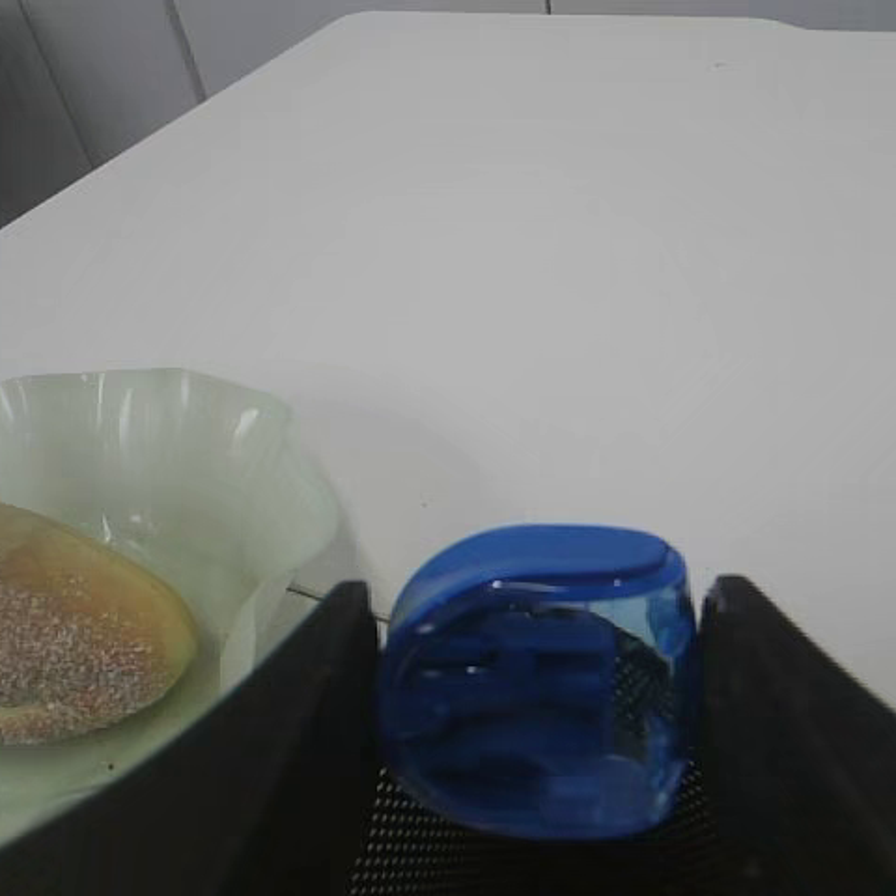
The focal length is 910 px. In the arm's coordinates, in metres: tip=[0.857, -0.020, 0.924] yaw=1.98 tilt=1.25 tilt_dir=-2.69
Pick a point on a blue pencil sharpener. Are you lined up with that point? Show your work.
Blue pencil sharpener: at (536, 700)
Spot straight below the gripper: below the picture
Error right in the picture ≈ 0.000 m
Error up in the picture ≈ -0.013 m (as if seen from straight overhead; perspective puts the point's pixel above the landing spot)
Picture right, in the arm's axes = (cos(yaw), sin(yaw)) = (cos(1.98), sin(1.98)) = (-0.398, 0.917)
Picture up, in the arm's axes = (-sin(yaw), cos(yaw)) = (-0.917, -0.398)
Move = error right · picture right + error up · picture up = 0.000 · (-0.398, 0.917) + (-0.013) · (-0.917, -0.398) = (0.012, 0.005) m
New position = tip + move = (0.857, -0.020) + (0.012, 0.005) = (0.869, -0.015) m
Length of the move = √(0.012² + 0.005²) = 0.013 m
Lined up (within 0.02 m)? 0.013 < 0.02, so yes
